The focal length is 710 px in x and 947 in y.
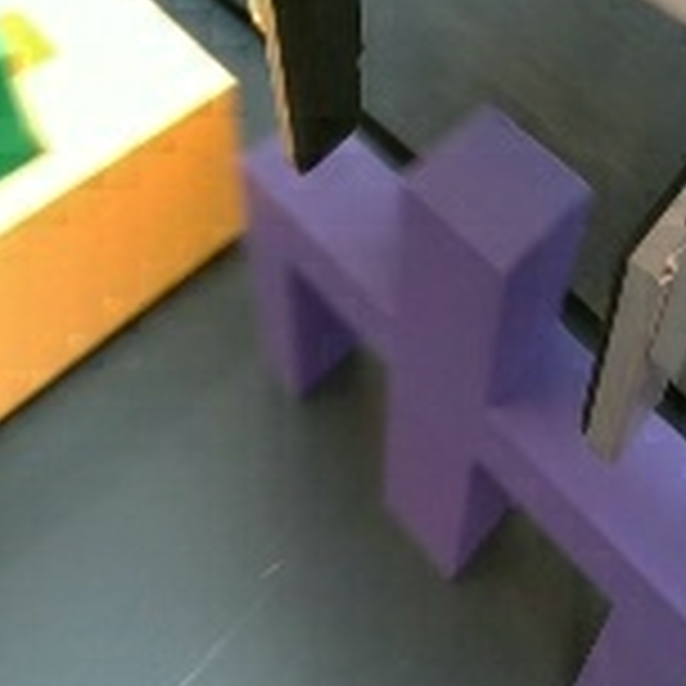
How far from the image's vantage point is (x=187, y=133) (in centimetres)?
24.6

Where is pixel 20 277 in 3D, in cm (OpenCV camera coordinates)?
(-9.7, -1.4, 22.5)

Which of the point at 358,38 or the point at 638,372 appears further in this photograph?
the point at 358,38

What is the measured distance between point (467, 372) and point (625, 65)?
0.473ft

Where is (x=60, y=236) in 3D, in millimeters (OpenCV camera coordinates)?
(-86, -24, 229)

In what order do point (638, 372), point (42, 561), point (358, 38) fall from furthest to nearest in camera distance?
point (42, 561) → point (358, 38) → point (638, 372)

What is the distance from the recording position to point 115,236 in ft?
0.80

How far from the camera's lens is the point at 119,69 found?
0.827 ft

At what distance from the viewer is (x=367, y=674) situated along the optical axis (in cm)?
19.9

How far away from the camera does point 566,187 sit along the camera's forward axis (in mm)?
152

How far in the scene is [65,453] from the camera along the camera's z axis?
239 millimetres

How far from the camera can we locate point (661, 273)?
0.11 metres

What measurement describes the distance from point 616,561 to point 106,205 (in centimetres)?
17.5

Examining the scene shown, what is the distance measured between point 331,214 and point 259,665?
0.10 metres

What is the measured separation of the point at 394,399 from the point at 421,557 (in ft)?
0.15

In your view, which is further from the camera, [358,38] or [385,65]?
[385,65]

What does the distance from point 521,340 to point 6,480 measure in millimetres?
169

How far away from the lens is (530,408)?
163 millimetres

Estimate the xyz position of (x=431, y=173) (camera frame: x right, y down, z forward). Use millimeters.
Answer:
(19, -27, 154)

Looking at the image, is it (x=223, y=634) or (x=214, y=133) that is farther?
(x=214, y=133)

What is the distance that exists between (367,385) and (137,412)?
0.08 meters

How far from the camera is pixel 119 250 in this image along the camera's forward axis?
0.810 ft

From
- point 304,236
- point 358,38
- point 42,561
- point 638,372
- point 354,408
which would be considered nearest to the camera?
point 638,372
